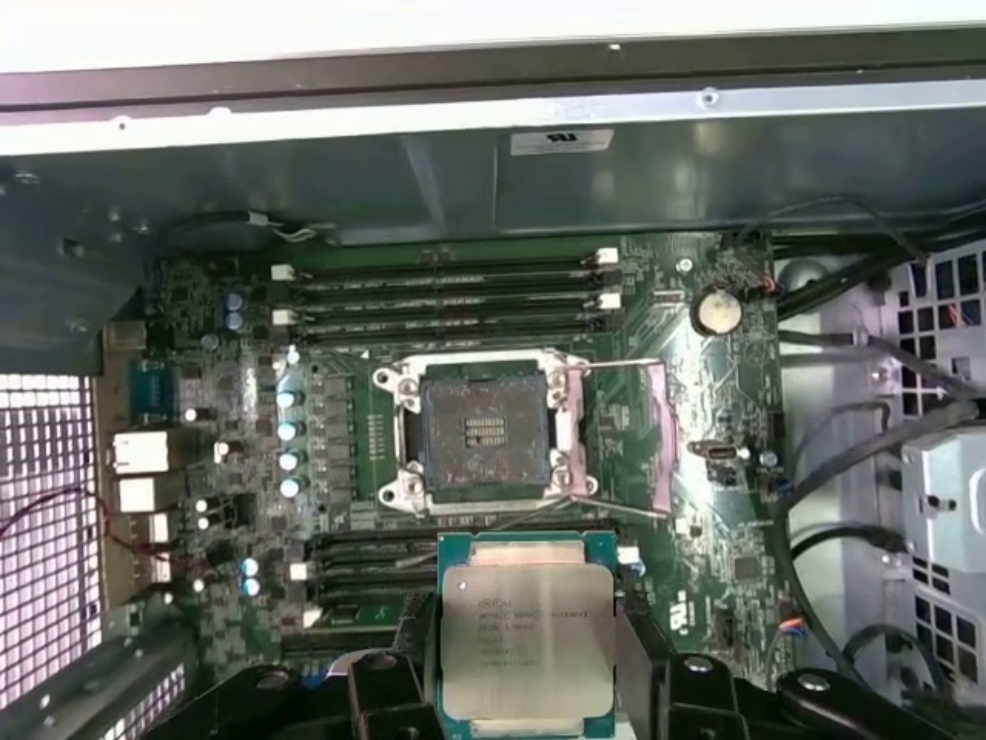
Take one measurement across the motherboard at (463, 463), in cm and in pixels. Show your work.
Actual size ~ 28.2 cm
Edges: (186, 470), (780, 456)
Size in the image = sqrt((780 - 186)**2 + (470 - 456)**2) = 594 px
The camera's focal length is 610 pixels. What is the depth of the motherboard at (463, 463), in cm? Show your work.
Depth = focal length * actual size / size in the image = 610 * 28.2 / 594 = 29.0 cm
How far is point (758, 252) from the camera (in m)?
0.292
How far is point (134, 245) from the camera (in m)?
0.239
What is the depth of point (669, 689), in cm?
10.3
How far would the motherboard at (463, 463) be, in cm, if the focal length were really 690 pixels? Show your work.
Depth = focal length * actual size / size in the image = 690 * 28.2 / 594 = 32.8 cm
